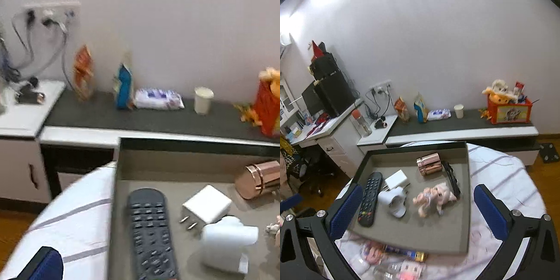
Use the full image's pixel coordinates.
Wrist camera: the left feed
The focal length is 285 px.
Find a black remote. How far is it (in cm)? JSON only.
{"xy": [155, 248], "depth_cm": 28.7}
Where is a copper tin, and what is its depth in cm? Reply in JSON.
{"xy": [259, 178], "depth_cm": 35.3}
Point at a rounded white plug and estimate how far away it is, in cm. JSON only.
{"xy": [228, 244], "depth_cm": 26.7}
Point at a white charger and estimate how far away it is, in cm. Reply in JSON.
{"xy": [208, 207], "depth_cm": 32.8}
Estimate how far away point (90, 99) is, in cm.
111.3
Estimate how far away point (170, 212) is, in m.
0.343
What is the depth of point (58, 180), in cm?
103.4
